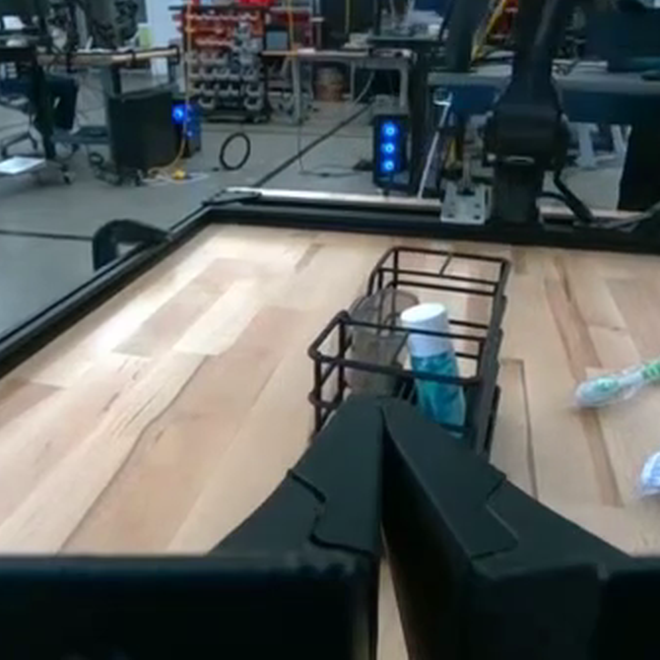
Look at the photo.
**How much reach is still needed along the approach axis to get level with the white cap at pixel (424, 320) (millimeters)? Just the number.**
241

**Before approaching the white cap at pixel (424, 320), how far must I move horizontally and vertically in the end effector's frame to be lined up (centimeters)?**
right 4.9 / down 7.1

